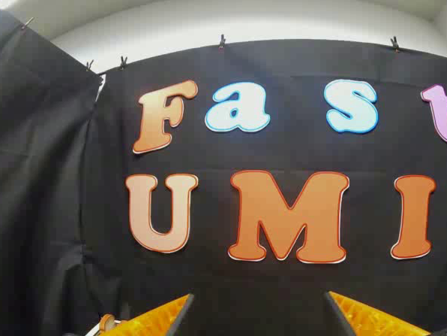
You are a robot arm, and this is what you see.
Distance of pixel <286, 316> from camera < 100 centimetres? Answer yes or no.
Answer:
Yes.
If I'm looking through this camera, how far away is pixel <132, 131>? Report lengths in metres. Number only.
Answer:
0.980
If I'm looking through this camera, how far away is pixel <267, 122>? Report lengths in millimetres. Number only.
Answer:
786
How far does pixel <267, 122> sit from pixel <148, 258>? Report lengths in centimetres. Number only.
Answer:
70.0
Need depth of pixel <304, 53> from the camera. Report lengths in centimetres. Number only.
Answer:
81.1
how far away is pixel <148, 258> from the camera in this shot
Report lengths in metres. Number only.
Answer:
0.833
